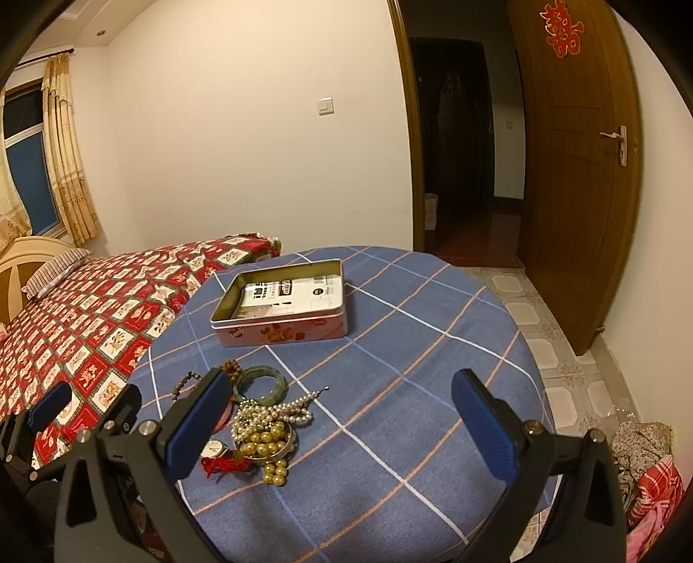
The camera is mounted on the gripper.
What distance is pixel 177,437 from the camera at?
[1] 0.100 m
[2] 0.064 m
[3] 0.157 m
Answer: [2]
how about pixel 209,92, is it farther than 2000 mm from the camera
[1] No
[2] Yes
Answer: [1]
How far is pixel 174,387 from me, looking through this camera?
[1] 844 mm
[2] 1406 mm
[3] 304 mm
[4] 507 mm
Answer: [3]
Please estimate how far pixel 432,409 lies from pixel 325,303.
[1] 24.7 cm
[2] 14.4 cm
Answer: [1]
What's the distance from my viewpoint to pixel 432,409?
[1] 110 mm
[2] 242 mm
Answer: [2]
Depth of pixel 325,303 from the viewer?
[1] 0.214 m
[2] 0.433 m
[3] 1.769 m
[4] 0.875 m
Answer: [2]
